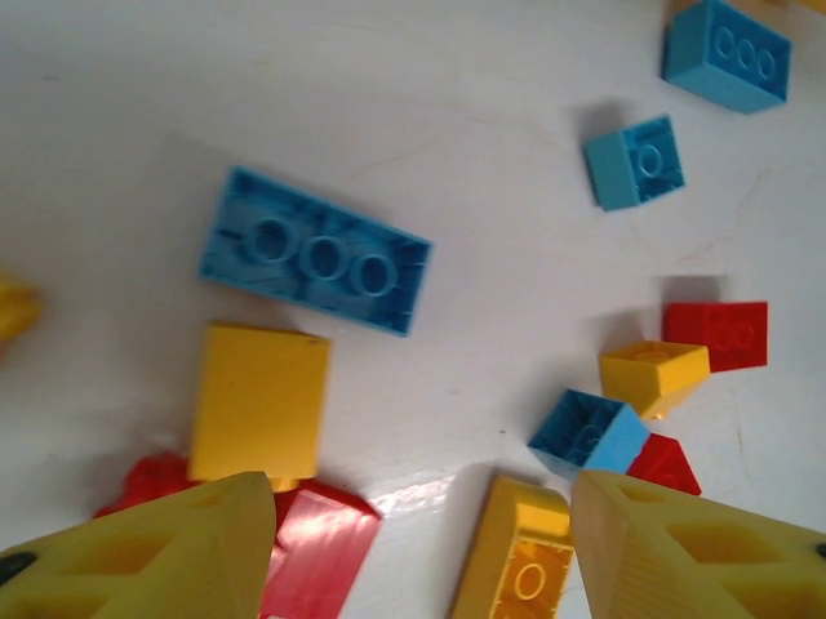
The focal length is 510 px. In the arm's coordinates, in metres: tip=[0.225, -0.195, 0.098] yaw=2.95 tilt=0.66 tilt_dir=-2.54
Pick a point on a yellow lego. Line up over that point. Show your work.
Yellow lego: at (265, 377)
Where the gripper would land: (331, 436)
Gap right in the image ≈ -0.018 m
Gap up in the image ≈ 0.017 m
Image right, in the arm's axes = (cos(yaw), sin(yaw)) = (cos(2.95), sin(2.95)) = (-0.982, 0.190)
Image up, in the arm's axes = (-sin(yaw), cos(yaw)) = (-0.190, -0.982)
Move = gap right × image right + gap up × image up = -0.018 × (-0.982, 0.190) + 0.017 × (-0.190, -0.982) = (0.014, -0.020) m
New position = tip + move = (0.225, -0.195) + (0.014, -0.020) = (0.239, -0.215) m
Length of the move = √(0.014² + (-0.020)²) = 0.024 m
Lined up before the move (within 0.02 m)? 0.024 ≥ 0.02, so no
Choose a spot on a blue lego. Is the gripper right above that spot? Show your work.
Blue lego: at (288, 245)
Where the gripper would land: (331, 436)
Gap right in the image ≈ -0.009 m
Gap up in the image ≈ 0.053 m
Image right, in the arm's axes = (cos(yaw), sin(yaw)) = (cos(2.95), sin(2.95)) = (-0.982, 0.190)
Image up, in the arm's axes = (-sin(yaw), cos(yaw)) = (-0.190, -0.982)
Move = gap right × image right + gap up × image up = -0.009 × (-0.982, 0.190) + 0.053 × (-0.190, -0.982) = (-0.001, -0.054) m
New position = tip + move = (0.225, -0.195) + (-0.001, -0.054) = (0.224, -0.249) m
Length of the move = √((-0.001)² + (-0.054)²) = 0.054 m
Lined up (within 0.02 m)? 0.054 ≥ 0.02, so no
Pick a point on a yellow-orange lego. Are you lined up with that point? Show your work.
Yellow-orange lego: at (649, 374)
Where the gripper would land: (331, 436)
Gap right in the image ≈ 0.133 m
Gap up in the image ≈ 0.007 m
Image right, in the arm's axes = (cos(yaw), sin(yaw)) = (cos(2.95), sin(2.95)) = (-0.982, 0.190)
Image up, in the arm's axes = (-sin(yaw), cos(yaw)) = (-0.190, -0.982)
Move = gap right × image right + gap up × image up = 0.133 × (-0.982, 0.190) + 0.007 × (-0.190, -0.982) = (-0.132, 0.018) m
New position = tip + move = (0.225, -0.195) + (-0.132, 0.018) = (0.093, -0.177) m
Length of the move = √((-0.132)² + 0.018²) = 0.133 m
Lined up (within 0.02 m)? 0.133 ≥ 0.02, so no
